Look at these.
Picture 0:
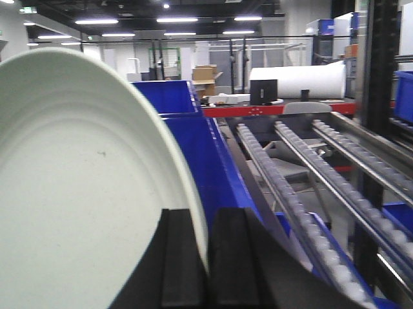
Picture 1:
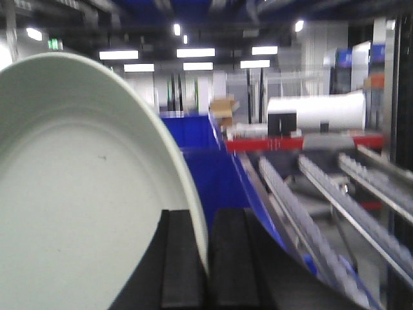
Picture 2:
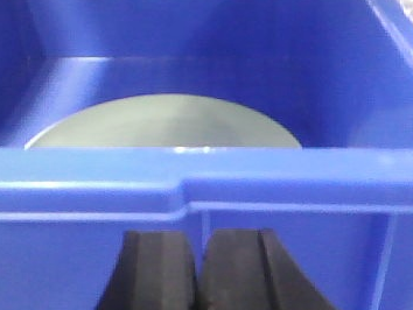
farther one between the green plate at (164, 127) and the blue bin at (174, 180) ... The green plate
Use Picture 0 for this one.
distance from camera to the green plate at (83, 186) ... 18.4 cm
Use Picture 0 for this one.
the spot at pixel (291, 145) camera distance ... 104.4 cm
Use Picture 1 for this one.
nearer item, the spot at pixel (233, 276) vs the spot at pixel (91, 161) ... The spot at pixel (233, 276)
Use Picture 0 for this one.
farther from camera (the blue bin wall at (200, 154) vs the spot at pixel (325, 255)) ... The blue bin wall at (200, 154)
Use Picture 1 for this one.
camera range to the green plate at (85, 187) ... 18.2 cm
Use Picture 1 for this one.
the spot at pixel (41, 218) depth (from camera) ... 19.3 cm
